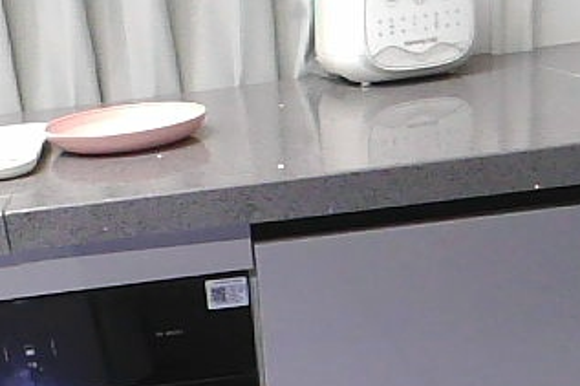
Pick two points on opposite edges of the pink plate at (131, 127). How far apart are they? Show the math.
True size ≈ 18.2 cm
Edges: (46, 137), (203, 119)
Size in the image = √((203 - 46)² + (137 - 119)²) = 158 px
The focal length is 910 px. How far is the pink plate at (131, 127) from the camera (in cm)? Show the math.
Depth = focal length × true size / size in the image = 910 × 18.2 / 158 = 104.8 cm
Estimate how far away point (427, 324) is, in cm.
89.8
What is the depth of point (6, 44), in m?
1.41
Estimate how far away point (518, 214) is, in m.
0.86
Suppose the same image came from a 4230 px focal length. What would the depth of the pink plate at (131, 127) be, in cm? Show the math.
Depth = focal length × true size / size in the image = 4230 × 18.2 / 158 = 487.3 cm
